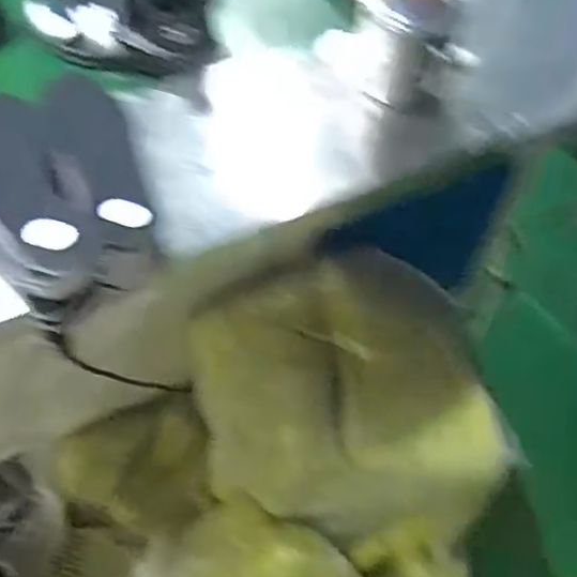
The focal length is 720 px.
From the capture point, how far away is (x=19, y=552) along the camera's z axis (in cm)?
98.2

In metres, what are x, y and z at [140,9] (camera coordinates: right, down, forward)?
(-0.162, -0.307, 0.786)

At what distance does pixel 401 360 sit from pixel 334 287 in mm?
135

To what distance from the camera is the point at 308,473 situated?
2.820 feet

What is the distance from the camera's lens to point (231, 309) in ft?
3.176

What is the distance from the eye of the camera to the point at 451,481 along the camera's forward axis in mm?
835

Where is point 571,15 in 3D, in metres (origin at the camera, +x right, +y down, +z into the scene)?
(0.361, -0.349, 0.927)

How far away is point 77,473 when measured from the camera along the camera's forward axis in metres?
1.066

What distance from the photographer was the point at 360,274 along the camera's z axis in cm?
96.0

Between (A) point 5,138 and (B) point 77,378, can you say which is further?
(B) point 77,378

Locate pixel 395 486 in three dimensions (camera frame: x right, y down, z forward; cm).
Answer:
(12.3, 22.7, 84.2)

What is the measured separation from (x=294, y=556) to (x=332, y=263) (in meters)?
0.371

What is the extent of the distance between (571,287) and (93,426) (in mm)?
1142

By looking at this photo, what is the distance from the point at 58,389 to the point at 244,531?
1.134 feet

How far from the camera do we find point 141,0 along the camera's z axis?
78.6cm

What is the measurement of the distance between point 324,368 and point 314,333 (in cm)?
5.2

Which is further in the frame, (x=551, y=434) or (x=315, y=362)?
(x=551, y=434)

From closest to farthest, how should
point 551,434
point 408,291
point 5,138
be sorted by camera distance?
point 5,138 < point 408,291 < point 551,434

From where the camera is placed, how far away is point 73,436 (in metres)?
1.071

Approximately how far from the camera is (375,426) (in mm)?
850

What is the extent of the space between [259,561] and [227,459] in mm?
126

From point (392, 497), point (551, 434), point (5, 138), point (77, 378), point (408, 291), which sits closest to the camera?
point (5, 138)

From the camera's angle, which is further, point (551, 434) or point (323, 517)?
point (551, 434)
